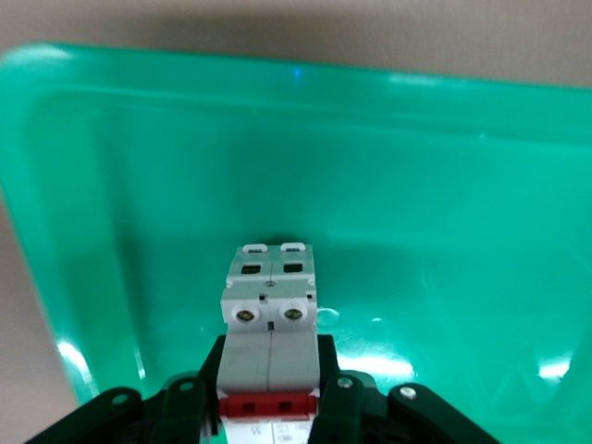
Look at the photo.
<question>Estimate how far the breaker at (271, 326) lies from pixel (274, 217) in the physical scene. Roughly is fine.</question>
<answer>Somewhere around 5 centimetres.</answer>
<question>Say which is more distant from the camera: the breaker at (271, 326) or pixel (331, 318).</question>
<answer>Pixel (331, 318) is the farther one.</answer>
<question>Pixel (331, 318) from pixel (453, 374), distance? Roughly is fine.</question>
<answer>Estimated: 9 centimetres.</answer>
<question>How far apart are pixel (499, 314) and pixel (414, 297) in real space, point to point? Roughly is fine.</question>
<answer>~5 centimetres</answer>
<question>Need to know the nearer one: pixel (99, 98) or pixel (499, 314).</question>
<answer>Pixel (99, 98) is in front.</answer>
